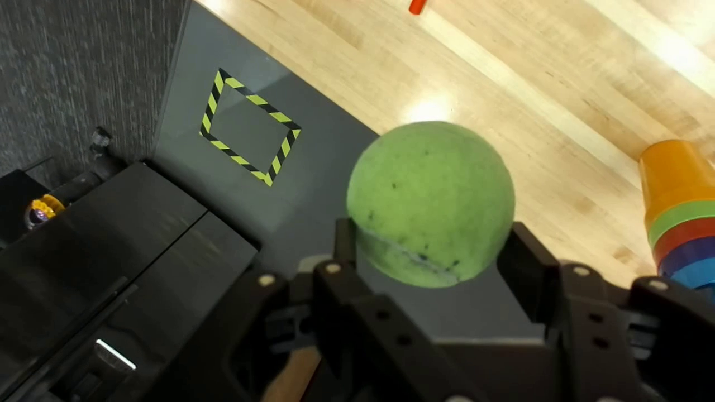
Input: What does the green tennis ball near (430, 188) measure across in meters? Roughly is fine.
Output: around 0.06 m
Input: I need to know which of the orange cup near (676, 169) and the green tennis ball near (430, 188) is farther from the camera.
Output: the orange cup
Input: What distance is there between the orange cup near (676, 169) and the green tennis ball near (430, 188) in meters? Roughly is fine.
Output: around 0.46 m
